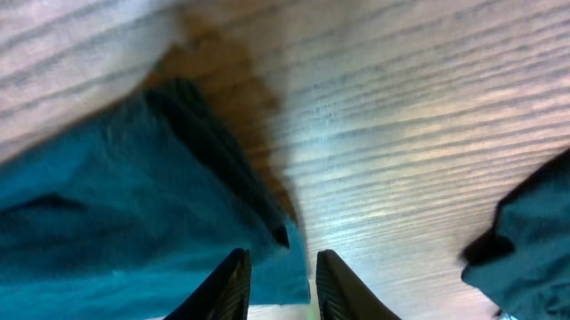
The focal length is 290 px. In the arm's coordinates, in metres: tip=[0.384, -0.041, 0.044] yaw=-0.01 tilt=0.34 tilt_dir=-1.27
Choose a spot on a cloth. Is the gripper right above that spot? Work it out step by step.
Cloth: pixel (517, 270)
Spot straight below the gripper: (271, 162)
Error right in the image ≈ 0.162 m
Error up in the image ≈ -0.096 m
Image right, in the arm's axes = (cos(yaw), sin(yaw)) = (cos(-0.01), sin(-0.01)) = (1.000, -0.010)
Image up, in the arm's axes = (-sin(yaw), cos(yaw)) = (0.010, 1.000)
Move = error right × image right + error up × image up = 0.162 × (1.000, -0.010) + (-0.096) × (0.010, 1.000) = (0.161, -0.098) m
Goal = tip + move = (0.384, -0.041) + (0.161, -0.098) = (0.545, -0.139) m
Distance to move = √(0.161² + (-0.098)²) = 0.188 m
Lined up (within 0.02 m)? 0.188 ≥ 0.02, so no
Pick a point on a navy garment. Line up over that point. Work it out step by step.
Navy garment: pixel (135, 198)
Spot straight below the gripper: (271, 162)
Error right in the image ≈ -0.064 m
Error up in the image ≈ -0.015 m
Image right, in the arm's axes = (cos(yaw), sin(yaw)) = (cos(-0.01), sin(-0.01)) = (1.000, -0.010)
Image up, in the arm's axes = (-sin(yaw), cos(yaw)) = (0.010, 1.000)
Move = error right × image right + error up × image up = -0.064 × (1.000, -0.010) + (-0.015) × (0.010, 1.000) = (-0.064, -0.014) m
Goal = tip + move = (0.384, -0.041) + (-0.064, -0.014) = (0.320, -0.055) m
Distance to move = √((-0.064)² + (-0.014)²) = 0.066 m
Lined up to begin with (within 0.02 m)? 0.066 ≥ 0.02, so no
